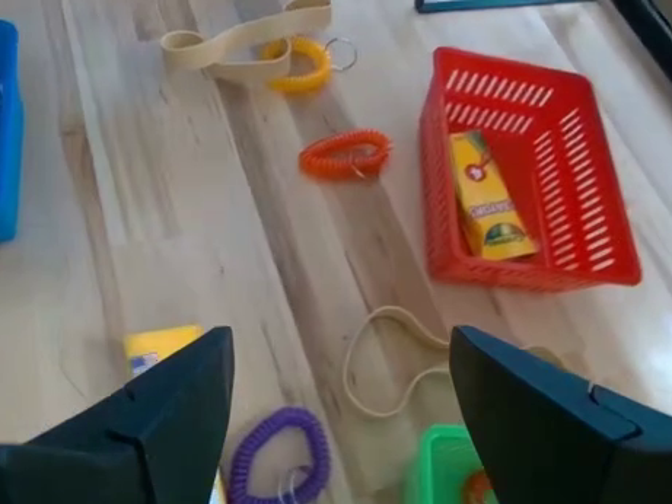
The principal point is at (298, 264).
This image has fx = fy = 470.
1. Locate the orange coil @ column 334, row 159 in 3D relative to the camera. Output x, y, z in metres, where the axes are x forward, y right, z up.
(0.316, 0.019, 0.068)
